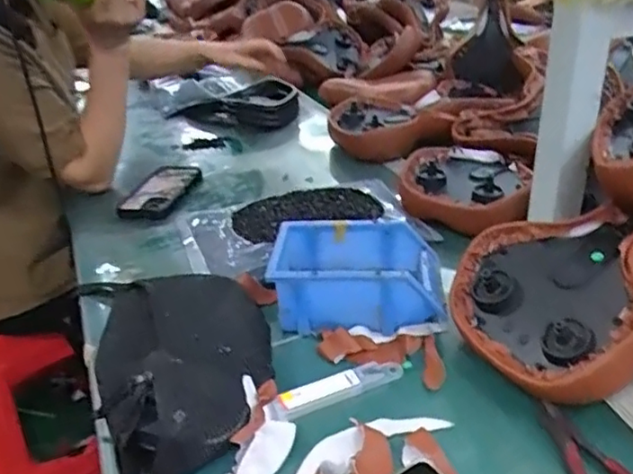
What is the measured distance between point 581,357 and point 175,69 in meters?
1.259

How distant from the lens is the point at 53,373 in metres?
1.717

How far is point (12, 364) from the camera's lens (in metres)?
1.194

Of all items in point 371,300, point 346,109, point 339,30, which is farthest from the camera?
point 339,30

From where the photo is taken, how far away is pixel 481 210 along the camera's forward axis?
79.3 cm

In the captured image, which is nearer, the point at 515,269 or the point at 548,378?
the point at 548,378

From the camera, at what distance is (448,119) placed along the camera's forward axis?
1.105 meters

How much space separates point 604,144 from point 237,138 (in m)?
0.796

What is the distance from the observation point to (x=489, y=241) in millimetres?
619

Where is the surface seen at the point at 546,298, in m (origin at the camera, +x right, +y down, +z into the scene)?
(0.215, 0.058, 0.568)

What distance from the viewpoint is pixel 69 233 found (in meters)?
1.099

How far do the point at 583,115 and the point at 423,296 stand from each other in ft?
0.834

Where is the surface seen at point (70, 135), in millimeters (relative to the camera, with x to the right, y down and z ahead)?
(-397, -165, 1004)

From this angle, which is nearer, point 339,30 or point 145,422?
point 145,422

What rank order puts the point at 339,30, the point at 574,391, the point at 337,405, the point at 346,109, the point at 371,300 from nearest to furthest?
the point at 574,391 < the point at 337,405 < the point at 371,300 < the point at 346,109 < the point at 339,30

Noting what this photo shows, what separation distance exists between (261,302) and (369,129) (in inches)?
19.32

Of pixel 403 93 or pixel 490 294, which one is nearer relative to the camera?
pixel 490 294

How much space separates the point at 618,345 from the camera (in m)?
0.484

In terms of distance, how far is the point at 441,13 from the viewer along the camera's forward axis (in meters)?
1.818

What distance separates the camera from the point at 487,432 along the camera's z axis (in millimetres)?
523

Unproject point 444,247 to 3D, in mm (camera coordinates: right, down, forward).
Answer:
(170, 14, 807)

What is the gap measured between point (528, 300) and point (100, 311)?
1.640 ft

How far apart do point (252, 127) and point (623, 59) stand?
0.795 m
